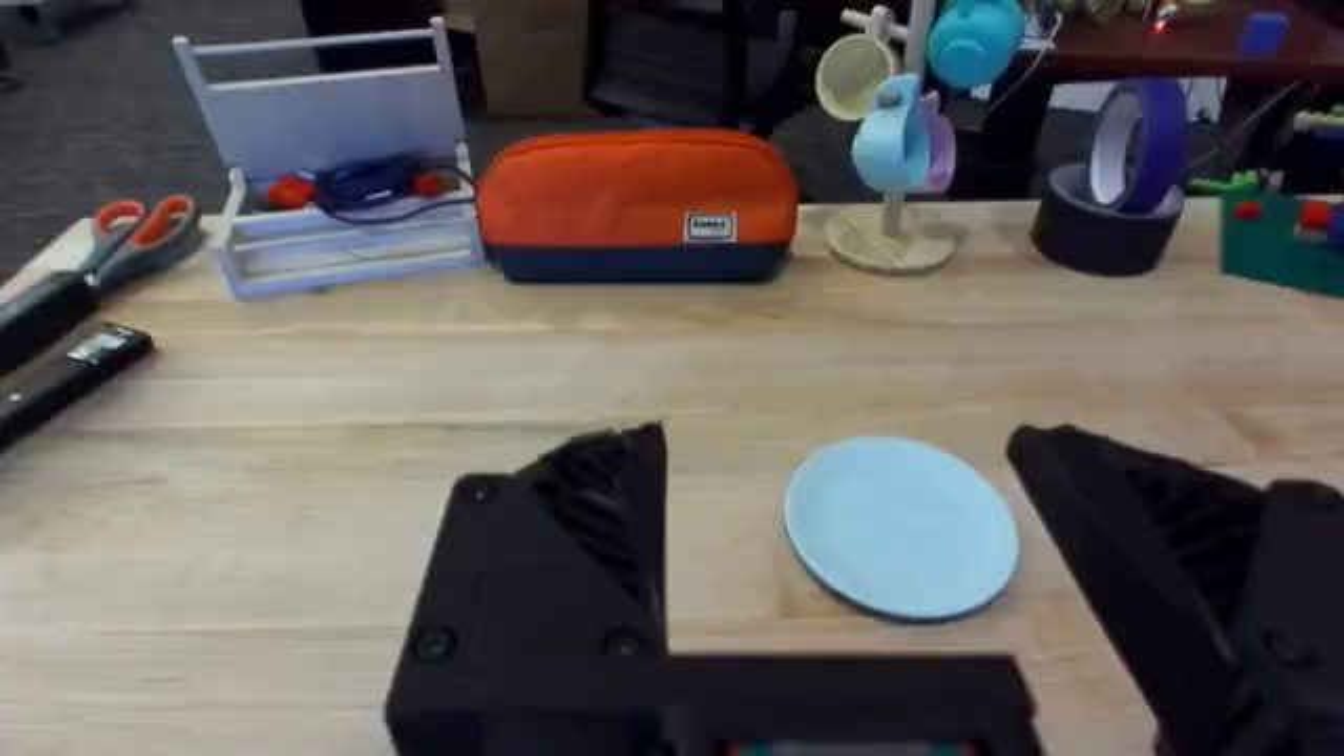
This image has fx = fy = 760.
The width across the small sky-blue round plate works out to 4.6 inches.
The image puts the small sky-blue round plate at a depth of 15.3 inches.
